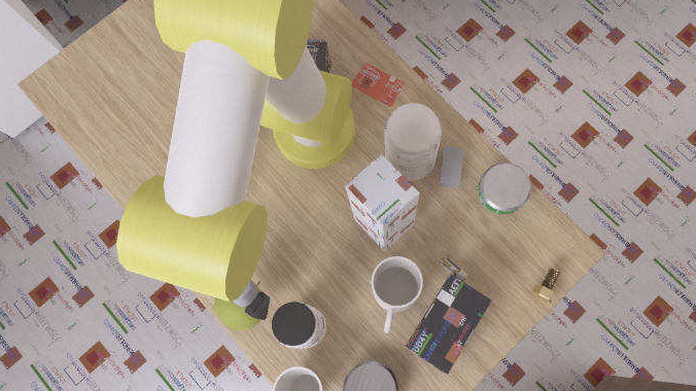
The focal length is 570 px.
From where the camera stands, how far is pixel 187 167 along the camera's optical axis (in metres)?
0.561

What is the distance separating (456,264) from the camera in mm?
931

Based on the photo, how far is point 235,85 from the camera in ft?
1.786

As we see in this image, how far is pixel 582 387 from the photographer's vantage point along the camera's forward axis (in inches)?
58.12

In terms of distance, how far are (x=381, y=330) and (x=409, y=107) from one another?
360mm

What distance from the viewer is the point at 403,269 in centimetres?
93.2

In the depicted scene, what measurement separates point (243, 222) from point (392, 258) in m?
0.332

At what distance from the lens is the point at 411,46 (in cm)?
177.9

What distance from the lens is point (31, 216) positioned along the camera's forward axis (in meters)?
1.718

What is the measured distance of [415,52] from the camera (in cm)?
177.2

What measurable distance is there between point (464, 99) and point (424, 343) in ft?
3.474

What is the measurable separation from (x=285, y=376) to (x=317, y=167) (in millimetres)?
349

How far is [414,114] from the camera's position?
85.5cm

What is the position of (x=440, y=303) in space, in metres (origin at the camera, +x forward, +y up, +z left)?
(0.840, -0.162, -0.139)

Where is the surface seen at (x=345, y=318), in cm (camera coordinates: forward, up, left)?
(92.2, -20.1, 0.4)

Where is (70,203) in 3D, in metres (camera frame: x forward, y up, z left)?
(1.721, -0.024, 0.814)

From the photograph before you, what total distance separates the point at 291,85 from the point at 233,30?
179 millimetres
